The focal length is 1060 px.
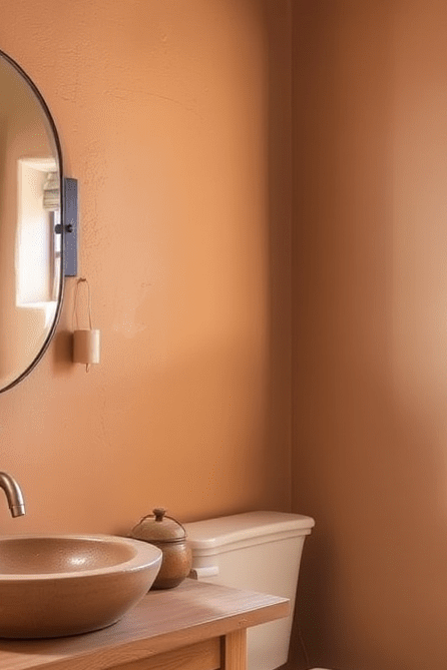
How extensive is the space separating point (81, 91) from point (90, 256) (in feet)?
1.18

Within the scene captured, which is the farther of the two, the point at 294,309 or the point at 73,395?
the point at 294,309

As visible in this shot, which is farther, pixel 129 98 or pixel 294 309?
pixel 294 309

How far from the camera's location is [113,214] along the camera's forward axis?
2.46m

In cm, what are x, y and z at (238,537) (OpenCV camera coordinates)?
(3, 49, 250)

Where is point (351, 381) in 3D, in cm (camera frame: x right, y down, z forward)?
(34, 13, 282)

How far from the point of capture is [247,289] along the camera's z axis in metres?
2.83

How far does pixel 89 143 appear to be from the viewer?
2.41m

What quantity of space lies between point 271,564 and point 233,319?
2.11ft

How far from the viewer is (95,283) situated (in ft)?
7.90

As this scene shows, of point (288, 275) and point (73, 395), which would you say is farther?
point (288, 275)

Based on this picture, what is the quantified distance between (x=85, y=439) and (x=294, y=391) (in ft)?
2.56

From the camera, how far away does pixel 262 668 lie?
2.56 metres

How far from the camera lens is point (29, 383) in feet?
7.40

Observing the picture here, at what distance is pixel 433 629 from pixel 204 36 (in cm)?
159

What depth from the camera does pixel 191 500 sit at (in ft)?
8.67

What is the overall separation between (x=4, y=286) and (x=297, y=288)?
3.35 ft

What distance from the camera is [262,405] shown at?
9.39 feet

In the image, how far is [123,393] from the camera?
247 cm

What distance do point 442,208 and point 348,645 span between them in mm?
1167

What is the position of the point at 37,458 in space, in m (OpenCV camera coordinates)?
(-0.40, 0.27, 2.26)
